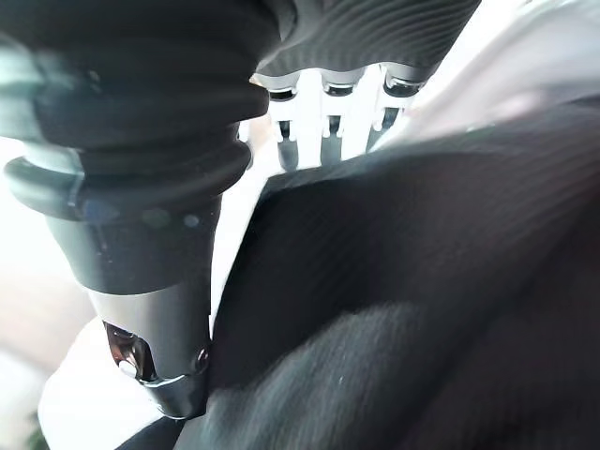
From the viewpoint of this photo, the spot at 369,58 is eight centimetres away.
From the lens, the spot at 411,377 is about eight centimetres away.
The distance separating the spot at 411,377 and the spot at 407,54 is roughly nine centimetres.
